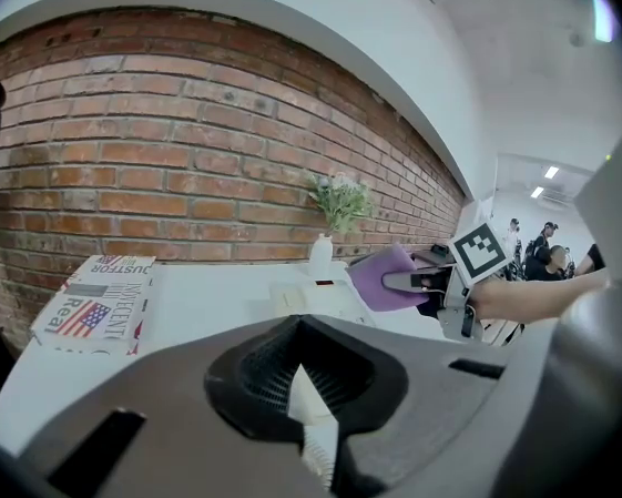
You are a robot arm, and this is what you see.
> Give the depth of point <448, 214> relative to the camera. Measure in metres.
About 1.410 metres
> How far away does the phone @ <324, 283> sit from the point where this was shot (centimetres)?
About 32.2 centimetres
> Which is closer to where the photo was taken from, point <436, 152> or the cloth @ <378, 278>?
The cloth @ <378, 278>
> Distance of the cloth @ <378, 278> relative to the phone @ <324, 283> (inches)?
About 4.0 inches
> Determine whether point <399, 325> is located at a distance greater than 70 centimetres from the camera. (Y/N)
N
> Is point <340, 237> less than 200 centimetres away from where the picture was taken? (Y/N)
Y
